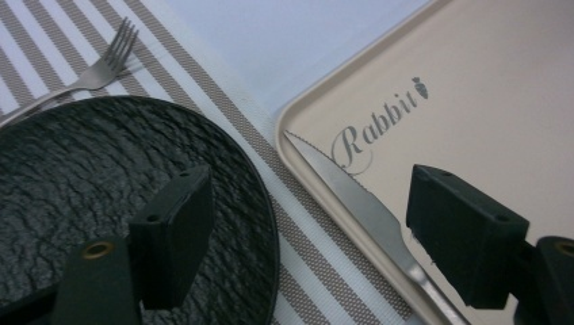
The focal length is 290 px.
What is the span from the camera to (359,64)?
0.232 meters

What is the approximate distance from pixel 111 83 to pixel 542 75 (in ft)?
1.131

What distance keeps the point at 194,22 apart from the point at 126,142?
0.127m

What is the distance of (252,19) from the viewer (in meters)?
0.256

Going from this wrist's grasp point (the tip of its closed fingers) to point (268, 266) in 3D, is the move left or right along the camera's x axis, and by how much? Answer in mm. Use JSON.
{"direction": "left", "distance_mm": 20}

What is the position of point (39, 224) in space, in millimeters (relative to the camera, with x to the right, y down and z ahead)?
(-150, 37, 177)

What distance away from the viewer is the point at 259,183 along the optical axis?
0.176 m

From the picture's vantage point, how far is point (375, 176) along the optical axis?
202 mm

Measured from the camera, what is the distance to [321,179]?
199 millimetres

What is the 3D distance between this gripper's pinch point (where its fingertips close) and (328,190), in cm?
8.6

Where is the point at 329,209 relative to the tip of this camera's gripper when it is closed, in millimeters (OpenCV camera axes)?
(18, 22, 75)

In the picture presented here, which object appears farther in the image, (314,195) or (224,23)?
(224,23)

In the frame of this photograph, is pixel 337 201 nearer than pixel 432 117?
Yes

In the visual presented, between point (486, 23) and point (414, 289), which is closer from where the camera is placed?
point (414, 289)

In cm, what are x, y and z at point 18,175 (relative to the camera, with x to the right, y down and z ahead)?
(-16.8, 0.8, 18.2)

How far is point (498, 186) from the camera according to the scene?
0.203m

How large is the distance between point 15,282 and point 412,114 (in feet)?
0.898

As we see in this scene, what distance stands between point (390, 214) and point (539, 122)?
0.469ft

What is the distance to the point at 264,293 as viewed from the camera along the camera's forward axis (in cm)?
15.7

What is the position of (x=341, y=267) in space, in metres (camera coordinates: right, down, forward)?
(0.034, 0.065, 0.183)

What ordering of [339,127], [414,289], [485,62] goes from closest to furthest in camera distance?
[414,289] → [339,127] → [485,62]

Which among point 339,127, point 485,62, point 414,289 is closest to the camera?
point 414,289

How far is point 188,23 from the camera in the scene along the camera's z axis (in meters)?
0.253

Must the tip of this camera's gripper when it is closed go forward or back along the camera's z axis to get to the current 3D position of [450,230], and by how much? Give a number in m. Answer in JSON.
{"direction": "back", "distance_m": 0.044}

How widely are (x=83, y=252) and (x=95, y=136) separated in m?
0.161

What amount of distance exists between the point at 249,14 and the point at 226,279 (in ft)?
0.714

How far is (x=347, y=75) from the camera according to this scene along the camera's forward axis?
0.752 ft
